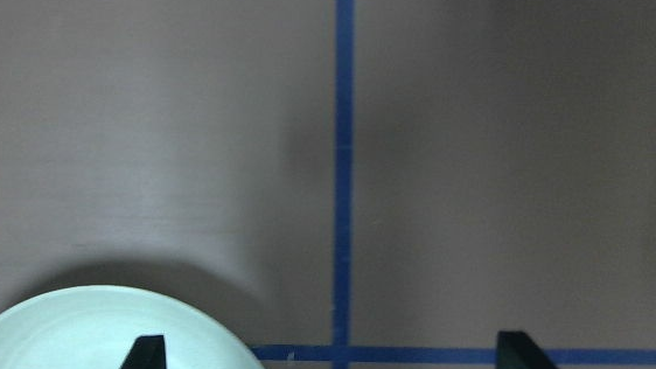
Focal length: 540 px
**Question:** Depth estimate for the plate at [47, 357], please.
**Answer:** about 29.7 cm

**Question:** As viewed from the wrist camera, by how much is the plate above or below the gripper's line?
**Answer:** down 7.0 cm

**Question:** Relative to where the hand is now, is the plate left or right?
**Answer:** left

